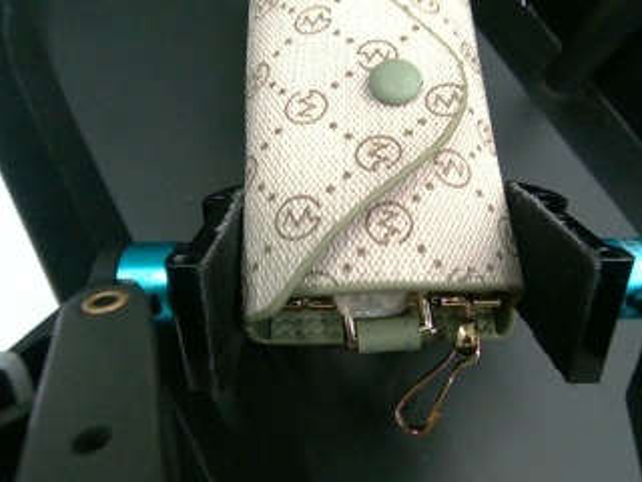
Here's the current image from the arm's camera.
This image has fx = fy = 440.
Estimate the camera's range to the surface at 406,123. (in cm)
Answer:
8.3
camera to the small pouch at 376,171 distance pls
(in cm)
Answer:
8.0
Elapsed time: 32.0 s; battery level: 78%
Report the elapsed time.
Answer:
The elapsed time is 32.0 s.
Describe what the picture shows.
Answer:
A cream pouch with a brown repeating pattern, green trim and a gold clip sits between two black gripper jaws above a dark surface.
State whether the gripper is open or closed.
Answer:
Partly open, around an object
